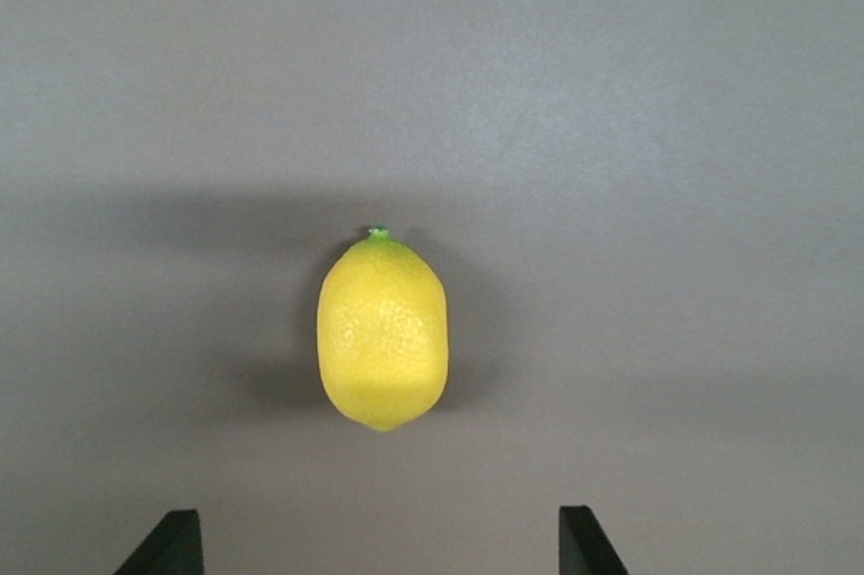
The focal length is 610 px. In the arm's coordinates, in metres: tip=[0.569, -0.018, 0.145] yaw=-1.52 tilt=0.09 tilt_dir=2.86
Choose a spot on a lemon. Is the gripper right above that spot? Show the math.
Lemon: at (380, 311)
Going straight down, the gripper lands at: (400, 388)
Error right in the image ≈ -0.008 m
Error up in the image ≈ 0.033 m
Image right, in the arm's axes = (cos(yaw), sin(yaw)) = (cos(-1.52), sin(-1.52)) = (0.051, -0.999)
Image up, in the arm's axes = (-sin(yaw), cos(yaw)) = (0.999, 0.051)
Move = error right · image right + error up · image up = -0.008 · (0.051, -0.999) + 0.033 · (0.999, 0.051) = (0.033, 0.010) m
New position = tip + move = (0.569, -0.018) + (0.033, 0.010) = (0.602, -0.008) m
Distance to move = √(0.033² + 0.010²) = 0.034 m
Lined up (within 0.02 m)? 0.034 ≥ 0.02, so no
